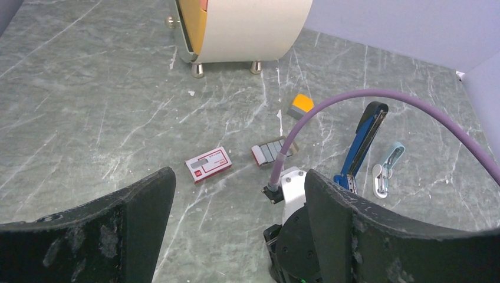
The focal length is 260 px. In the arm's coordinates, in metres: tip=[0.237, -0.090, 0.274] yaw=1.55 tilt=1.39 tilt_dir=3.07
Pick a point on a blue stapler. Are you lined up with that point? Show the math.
Blue stapler: at (375, 110)
Spot straight below the gripper: (191, 235)
Offset right in the picture ≈ 0.257 m
Offset up in the picture ≈ 0.188 m
Picture right, in the arm's axes = (cos(yaw), sin(yaw)) = (cos(1.55), sin(1.55)) = (0.021, 1.000)
Picture up, in the arm's axes = (-sin(yaw), cos(yaw)) = (-1.000, 0.021)
Move = offset right × picture right + offset up × picture up = 0.257 × (0.021, 1.000) + 0.188 × (-1.000, 0.021) = (-0.183, 0.261) m
Goal = tip + move = (0.237, -0.090) + (-0.183, 0.261) = (0.054, 0.171) m
Distance to move = √((-0.183)² + 0.261²) = 0.319 m
Lined up (within 0.02 m)? 0.319 ≥ 0.02, so no
